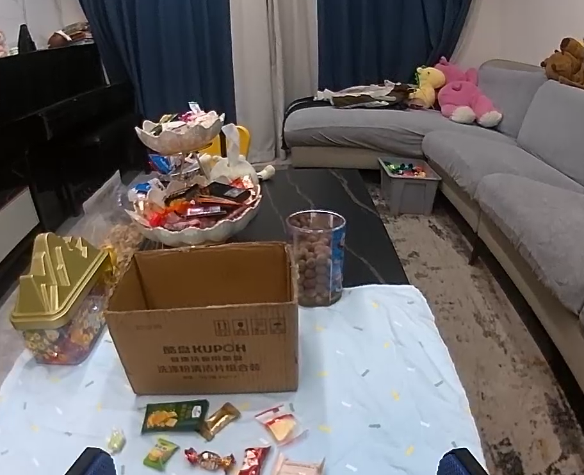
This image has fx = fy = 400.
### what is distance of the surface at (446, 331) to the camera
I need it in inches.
roughly 46.4 inches

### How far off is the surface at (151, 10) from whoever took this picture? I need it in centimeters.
roughly 234.8 centimeters

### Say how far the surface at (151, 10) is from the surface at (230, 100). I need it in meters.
roughly 0.915 meters

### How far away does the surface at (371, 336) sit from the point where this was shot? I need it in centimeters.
roughly 59.5 centimeters

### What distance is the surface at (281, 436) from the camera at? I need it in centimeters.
roughly 42.9 centimeters

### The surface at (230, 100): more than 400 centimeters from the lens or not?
no

